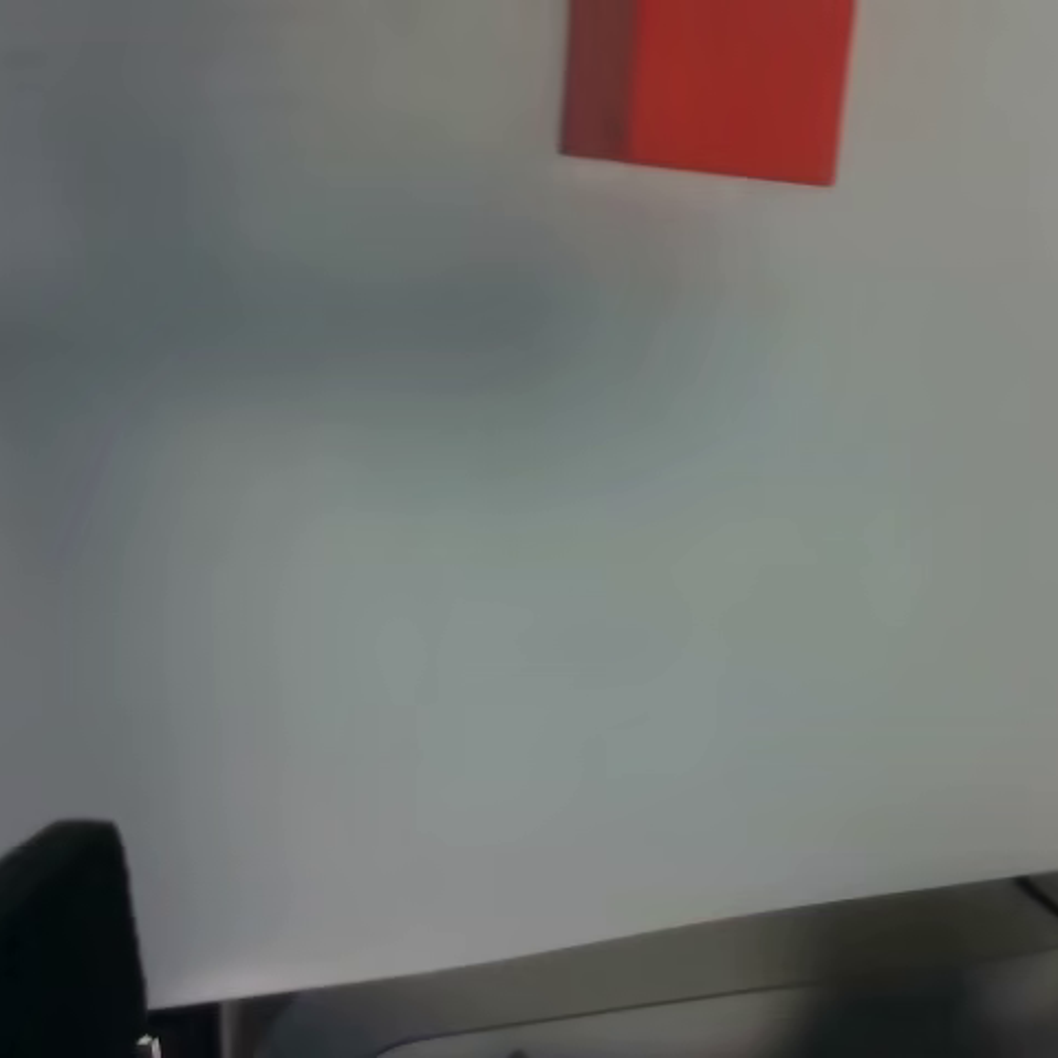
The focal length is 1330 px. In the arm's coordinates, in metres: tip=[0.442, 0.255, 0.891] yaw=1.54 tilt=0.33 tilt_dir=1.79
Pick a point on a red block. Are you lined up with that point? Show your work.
Red block: at (706, 87)
Where the gripper would land: (395, 474)
Gap right in the image ≈ 0.047 m
Gap up in the image ≈ 0.068 m
Image right, in the arm's axes = (cos(yaw), sin(yaw)) = (cos(1.54), sin(1.54)) = (0.031, 1.000)
Image up, in the arm's axes = (-sin(yaw), cos(yaw)) = (-1.000, 0.031)
Move = gap right × image right + gap up × image up = 0.047 × (0.031, 1.000) + 0.068 × (-1.000, 0.031) = (-0.067, 0.049) m
Goal = tip + move = (0.442, 0.255) + (-0.067, 0.049) = (0.375, 0.304) m
Length of the move = √((-0.067)² + 0.049²) = 0.083 m
Lined up (within 0.02 m)? 0.083 ≥ 0.02, so no
